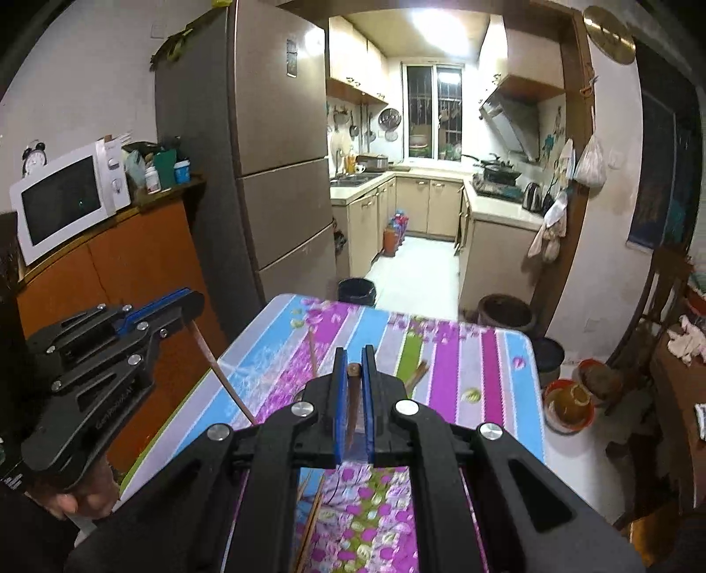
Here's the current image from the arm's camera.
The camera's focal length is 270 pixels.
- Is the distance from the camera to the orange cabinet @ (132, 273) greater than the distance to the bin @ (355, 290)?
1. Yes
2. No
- 2
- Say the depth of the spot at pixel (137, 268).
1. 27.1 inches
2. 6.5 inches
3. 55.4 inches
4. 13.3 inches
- 1
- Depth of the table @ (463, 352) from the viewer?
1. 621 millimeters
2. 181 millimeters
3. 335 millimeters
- 1
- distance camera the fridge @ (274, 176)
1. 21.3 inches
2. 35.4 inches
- 2
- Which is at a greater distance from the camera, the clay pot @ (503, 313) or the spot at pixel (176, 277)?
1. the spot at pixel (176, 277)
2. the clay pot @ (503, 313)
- 2
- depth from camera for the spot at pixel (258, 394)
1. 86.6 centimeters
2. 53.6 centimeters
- 2
